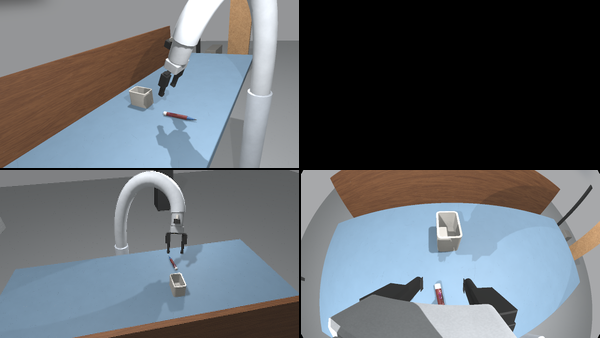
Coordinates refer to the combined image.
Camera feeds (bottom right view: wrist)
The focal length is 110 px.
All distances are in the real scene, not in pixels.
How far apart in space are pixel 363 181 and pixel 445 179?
410 mm

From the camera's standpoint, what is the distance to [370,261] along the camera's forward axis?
260mm

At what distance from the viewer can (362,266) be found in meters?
0.250

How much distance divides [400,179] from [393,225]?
0.807 ft

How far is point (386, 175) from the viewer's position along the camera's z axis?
316mm

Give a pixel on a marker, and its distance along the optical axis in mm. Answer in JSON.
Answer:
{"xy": [439, 294], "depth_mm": 233}

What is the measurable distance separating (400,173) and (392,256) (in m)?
0.371

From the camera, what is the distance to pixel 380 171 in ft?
0.951

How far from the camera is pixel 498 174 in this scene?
1.272 feet

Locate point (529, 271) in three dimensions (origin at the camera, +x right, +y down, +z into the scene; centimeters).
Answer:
(28.2, 6.2, 29.8)

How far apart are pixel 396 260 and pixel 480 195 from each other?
1.747 ft

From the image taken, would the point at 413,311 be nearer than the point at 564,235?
Yes

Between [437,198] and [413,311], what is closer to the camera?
[413,311]

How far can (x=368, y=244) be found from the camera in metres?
0.284

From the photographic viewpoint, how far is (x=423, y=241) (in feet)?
1.007

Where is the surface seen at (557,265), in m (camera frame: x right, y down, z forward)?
(0.533, 0.057, 0.328)

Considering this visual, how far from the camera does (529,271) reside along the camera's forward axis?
0.297 m

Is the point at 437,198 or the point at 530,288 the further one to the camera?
the point at 437,198

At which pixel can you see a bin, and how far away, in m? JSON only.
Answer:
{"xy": [448, 229], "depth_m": 0.332}
